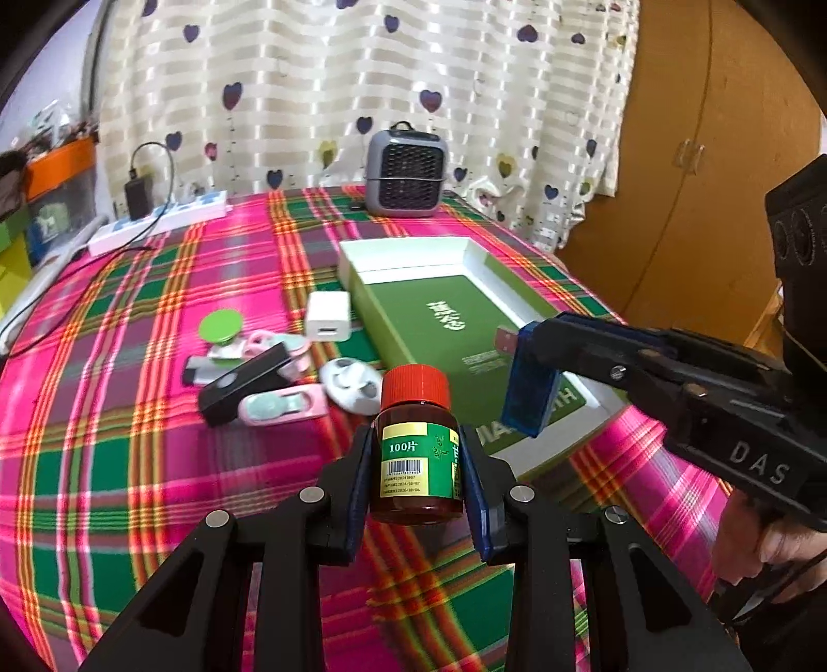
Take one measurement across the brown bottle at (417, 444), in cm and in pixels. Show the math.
Actual size ≈ 2.9 cm
Opposite edges: (372, 444), (458, 444)
Apparent size = 458 - 372 = 86 px
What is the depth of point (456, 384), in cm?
21.7
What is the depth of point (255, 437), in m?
0.17
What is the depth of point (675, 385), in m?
0.07
